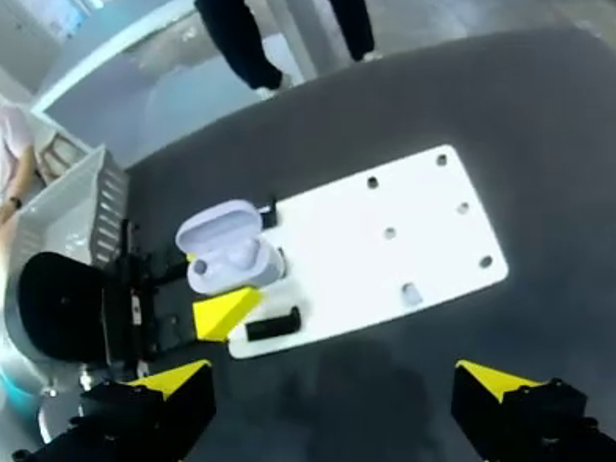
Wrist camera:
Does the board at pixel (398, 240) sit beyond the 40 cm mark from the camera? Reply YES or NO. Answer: NO.
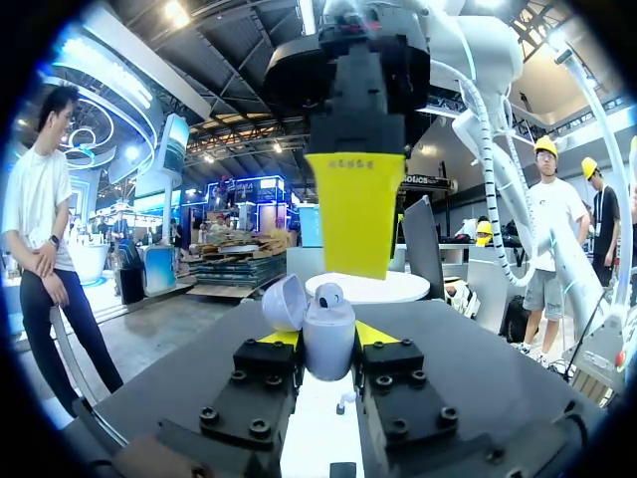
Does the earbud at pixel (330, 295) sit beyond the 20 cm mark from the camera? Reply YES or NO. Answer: NO.
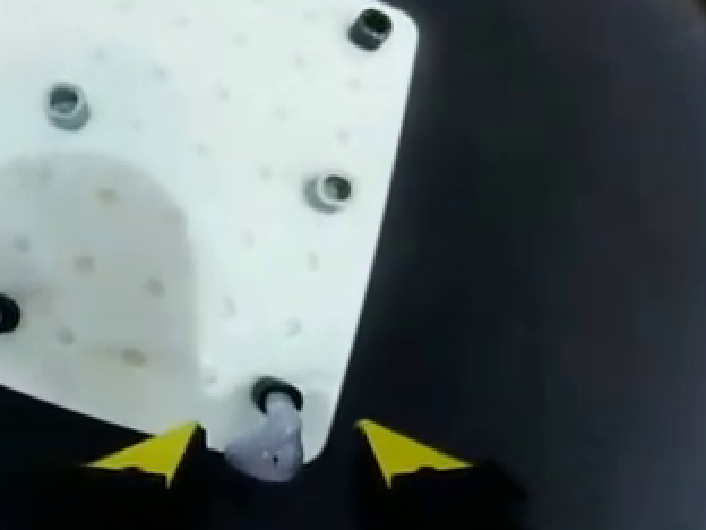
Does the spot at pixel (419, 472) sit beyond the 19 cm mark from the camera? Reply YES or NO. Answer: NO.
